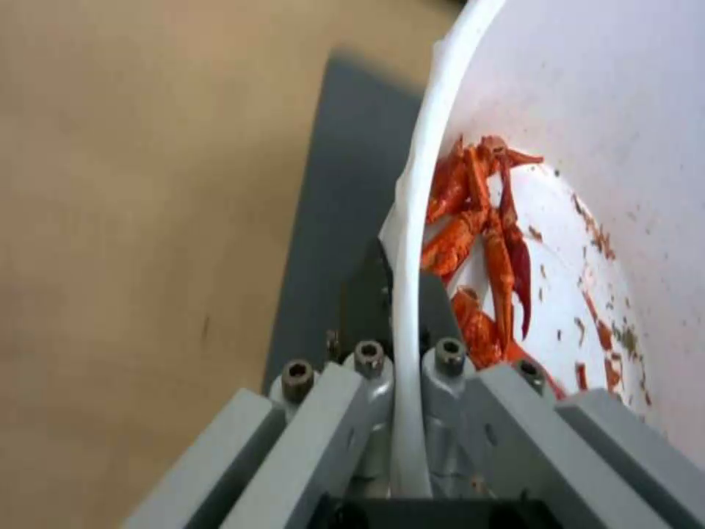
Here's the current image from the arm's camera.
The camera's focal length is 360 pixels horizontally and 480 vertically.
Input: Of the mat at x=344, y=183 and the red scraps at x=499, y=264, which has the smaller depth?
Output: red scraps
Input: What's the distance to the bowl at x=588, y=110 from the camera position, in cm?
Output: 19.7
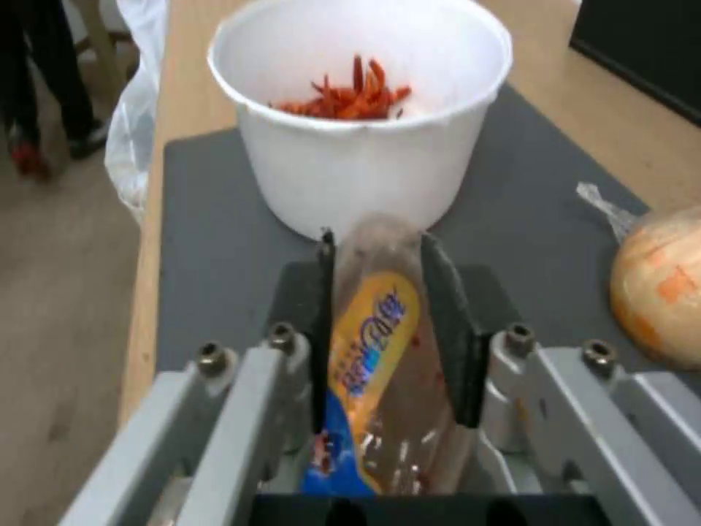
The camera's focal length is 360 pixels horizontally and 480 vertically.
Input: Of the spot at x=545, y=416 and the beige ball at x=656, y=291, which has the smaller depth?
Output: spot at x=545, y=416
Input: What's the distance to the spot at x=423, y=426 from the camera position, in cm?
Output: 19.6
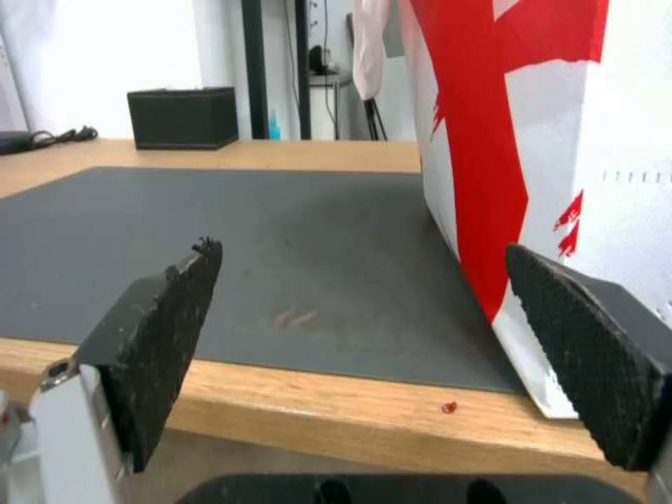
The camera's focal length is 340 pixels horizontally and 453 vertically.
Input: Of the spot at x=435, y=369 and the spot at x=139, y=189, which has the smaller depth?
Output: spot at x=435, y=369
Input: What's the distance to the spot at x=391, y=152 from the camera position, in cm?
Output: 70.3
